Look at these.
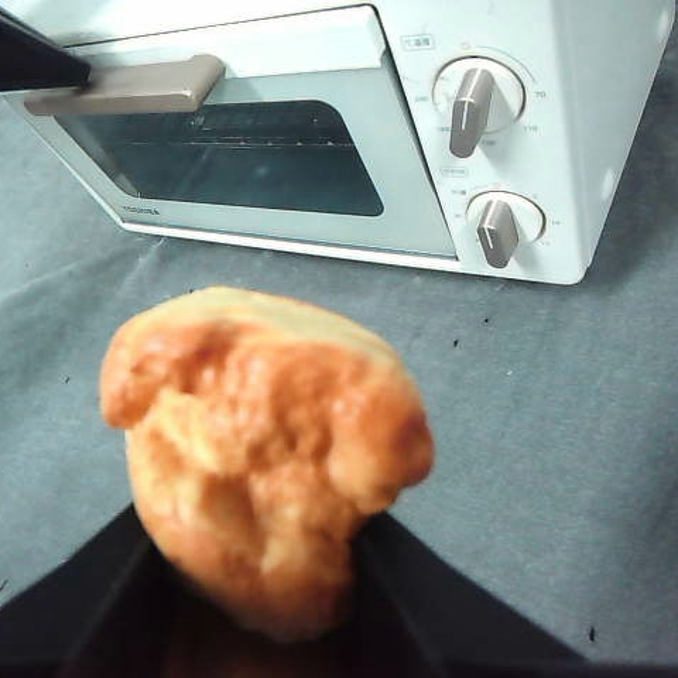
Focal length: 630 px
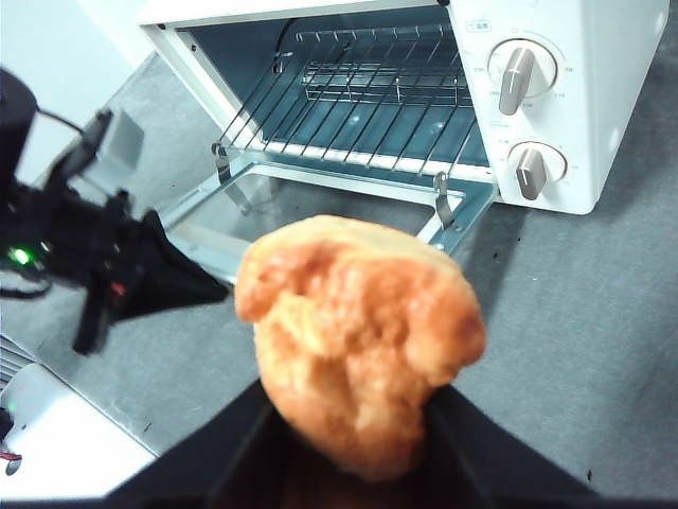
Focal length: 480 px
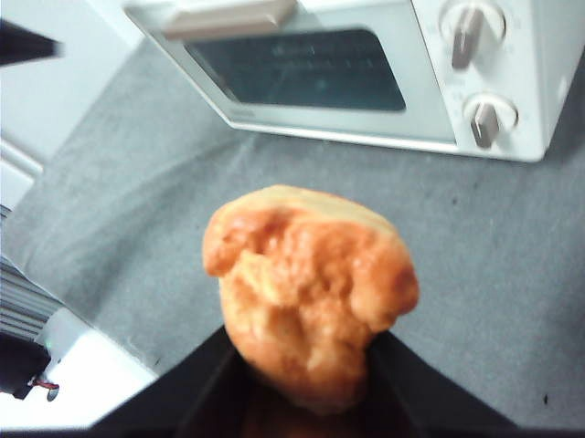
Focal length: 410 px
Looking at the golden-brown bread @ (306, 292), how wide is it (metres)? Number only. 0.043
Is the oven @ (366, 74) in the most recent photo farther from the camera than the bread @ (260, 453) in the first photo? yes
